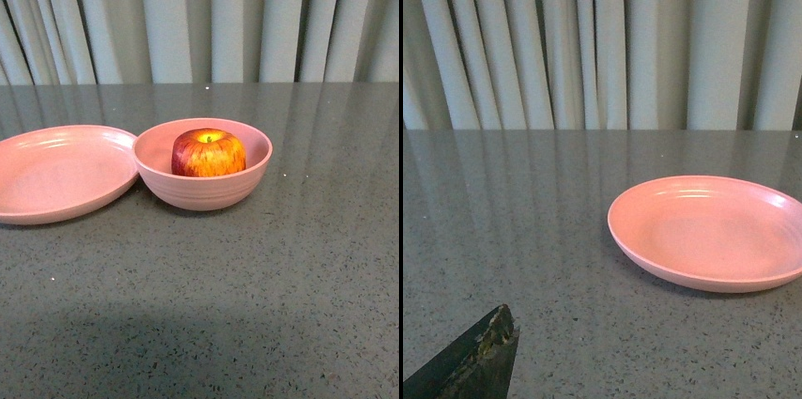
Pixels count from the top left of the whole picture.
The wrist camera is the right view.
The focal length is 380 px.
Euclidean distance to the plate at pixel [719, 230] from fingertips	27.9 centimeters
